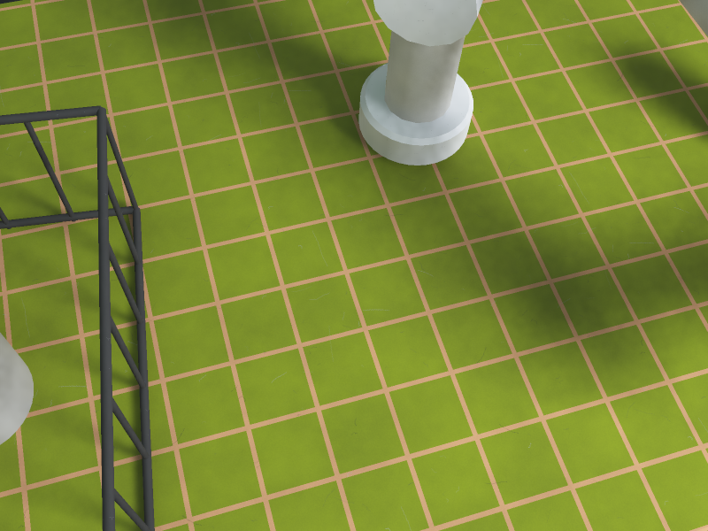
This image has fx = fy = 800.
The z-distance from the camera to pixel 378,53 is seventy-four centimetres.
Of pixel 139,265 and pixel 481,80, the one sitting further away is pixel 481,80.
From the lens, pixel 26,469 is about fifty-four centimetres away.
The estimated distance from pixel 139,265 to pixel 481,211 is twenty-eight centimetres.
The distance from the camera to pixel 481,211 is sixty-six centimetres.
